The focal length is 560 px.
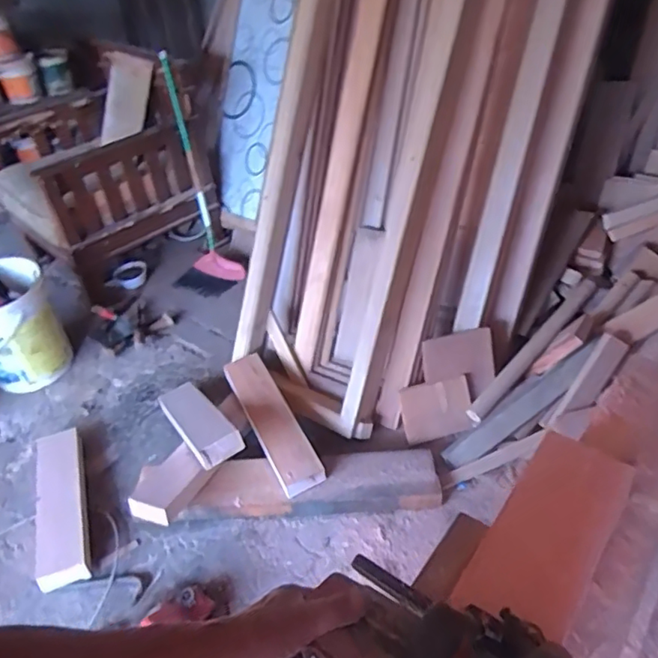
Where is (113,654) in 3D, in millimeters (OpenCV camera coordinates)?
(-169, 256, 442)

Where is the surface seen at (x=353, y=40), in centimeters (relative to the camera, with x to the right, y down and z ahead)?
(7.5, -89.3, 174.1)

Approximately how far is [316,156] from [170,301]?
91.9cm

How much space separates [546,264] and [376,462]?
0.856 metres

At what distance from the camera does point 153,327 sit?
2.137 m

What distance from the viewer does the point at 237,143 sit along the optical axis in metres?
2.408

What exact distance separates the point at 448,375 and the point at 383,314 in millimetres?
271

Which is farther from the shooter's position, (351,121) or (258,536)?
(351,121)

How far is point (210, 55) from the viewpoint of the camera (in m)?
2.538

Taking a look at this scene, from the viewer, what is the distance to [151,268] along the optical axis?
2582 mm

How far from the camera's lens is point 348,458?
5.182 feet

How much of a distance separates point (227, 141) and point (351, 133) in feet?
2.890

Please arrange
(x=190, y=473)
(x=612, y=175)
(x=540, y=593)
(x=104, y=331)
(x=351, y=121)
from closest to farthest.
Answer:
(x=540, y=593) < (x=190, y=473) < (x=351, y=121) < (x=612, y=175) < (x=104, y=331)

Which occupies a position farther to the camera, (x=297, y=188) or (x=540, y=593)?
(x=297, y=188)

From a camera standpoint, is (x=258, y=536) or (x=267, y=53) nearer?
(x=258, y=536)

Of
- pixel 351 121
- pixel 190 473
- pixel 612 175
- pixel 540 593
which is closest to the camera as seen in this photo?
pixel 540 593

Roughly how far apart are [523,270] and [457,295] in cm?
20.7

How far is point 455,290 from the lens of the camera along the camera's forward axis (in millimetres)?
1758

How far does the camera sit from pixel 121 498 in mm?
1599

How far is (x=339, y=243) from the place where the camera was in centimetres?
179.7

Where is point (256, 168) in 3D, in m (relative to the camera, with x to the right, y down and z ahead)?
(-0.307, -0.679, 2.391)

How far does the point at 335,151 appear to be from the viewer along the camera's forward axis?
5.726 ft

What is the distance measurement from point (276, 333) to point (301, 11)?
102.4cm
